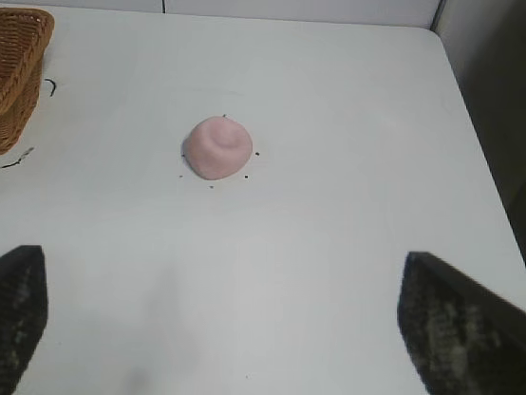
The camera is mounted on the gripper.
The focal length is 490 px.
With the gripper opened to 40 mm, will the peach fit between the fingers?
=> no
Estimate the camera's range to the counter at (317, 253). Answer in millimetres. Roughly is fine.
=> 416 mm
